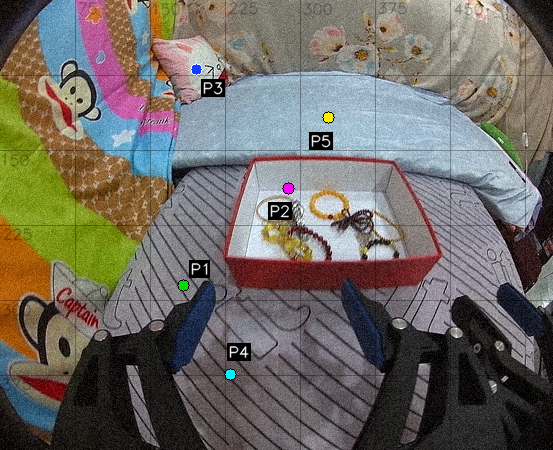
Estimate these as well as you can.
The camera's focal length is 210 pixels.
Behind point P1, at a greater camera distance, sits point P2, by 10.6 centimetres.
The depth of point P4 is 17.4 centimetres.
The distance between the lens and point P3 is 65.9 centimetres.
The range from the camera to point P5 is 49.3 centimetres.
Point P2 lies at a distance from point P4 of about 28.5 centimetres.
